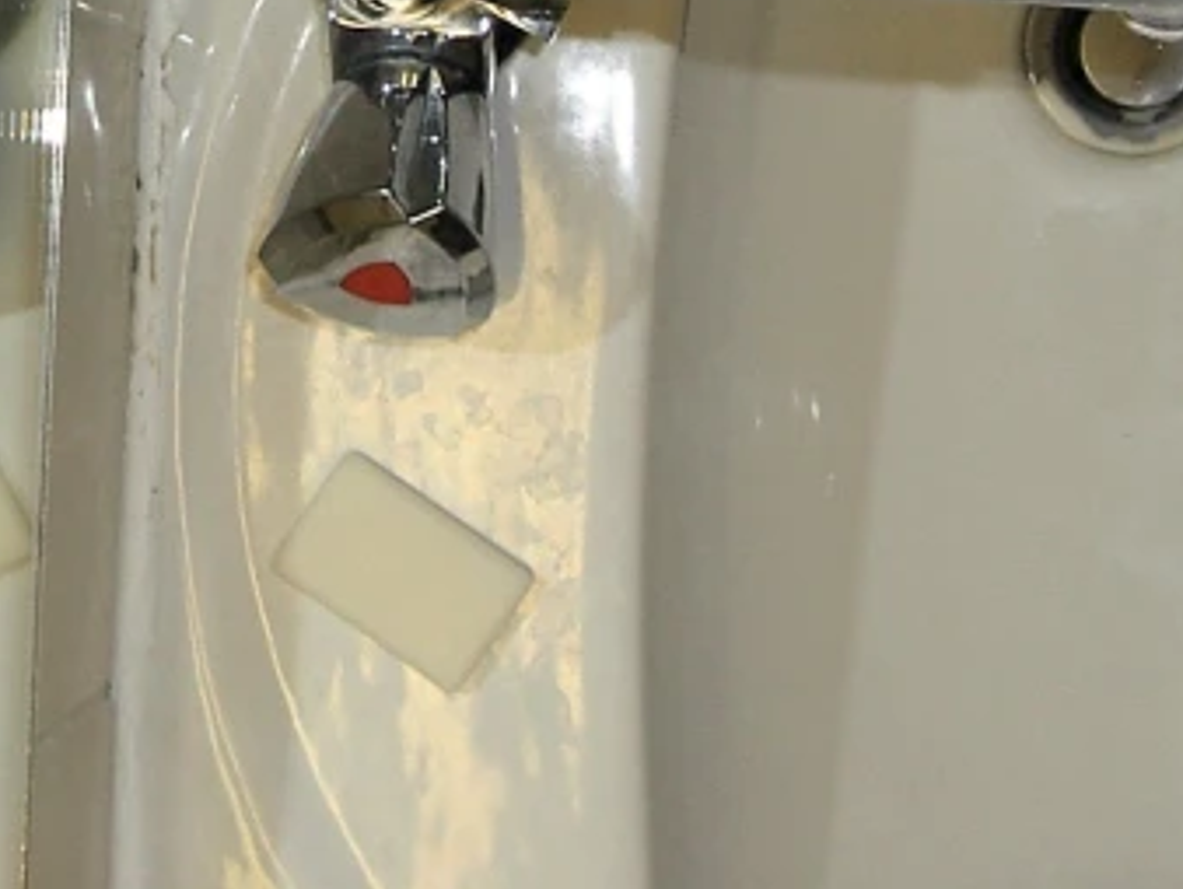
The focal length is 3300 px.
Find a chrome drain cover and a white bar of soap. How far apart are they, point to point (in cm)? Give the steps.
Chrome drain cover: at (1132, 78), depth ≈ 87.3 cm
White bar of soap: at (404, 572), depth ≈ 80.2 cm
Difference in the image plane ≈ 23.1 cm
Depth difference = 87.3 - 80.2 = 7.1 cm
Total distance = √(difference in the image plane² + depth difference²) = √(23.1² + 7.1²) = 24.2 cm
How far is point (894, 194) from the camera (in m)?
0.873
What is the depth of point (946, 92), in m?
0.880
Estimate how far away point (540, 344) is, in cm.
80.3
